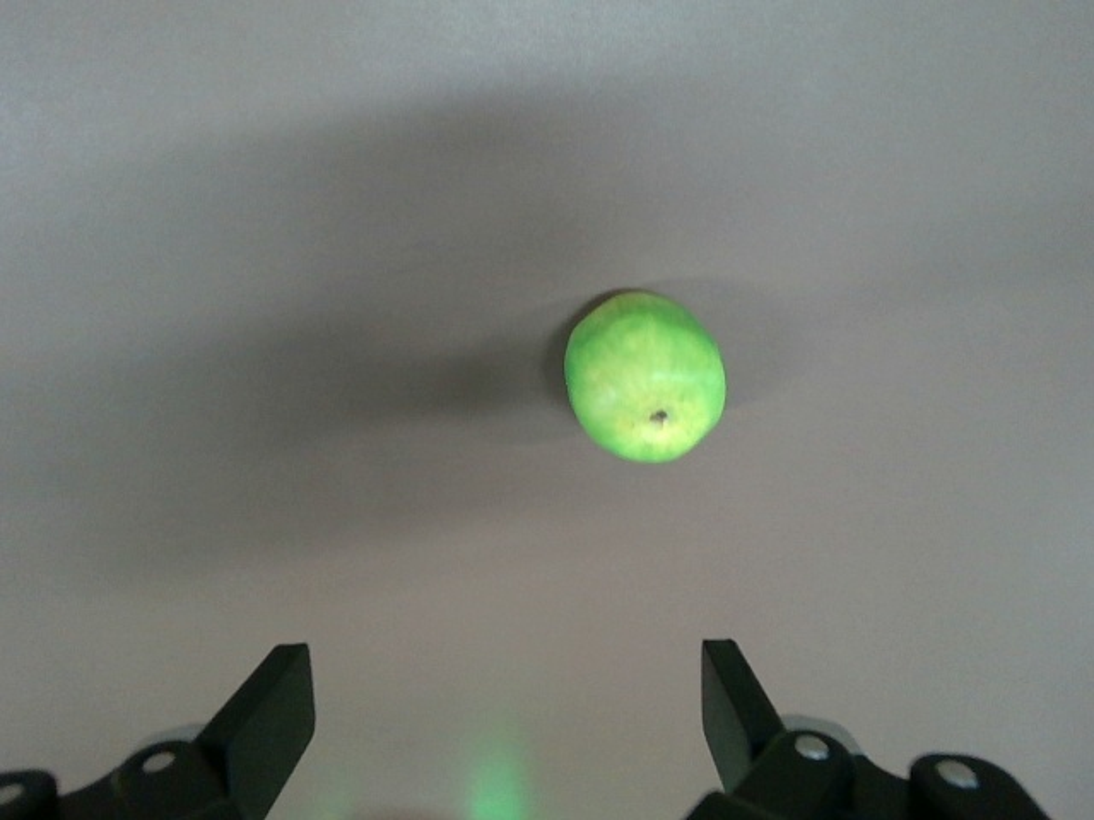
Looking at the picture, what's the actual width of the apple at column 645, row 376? Around 76 millimetres, I'd say.
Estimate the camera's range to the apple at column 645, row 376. Around 301 millimetres.
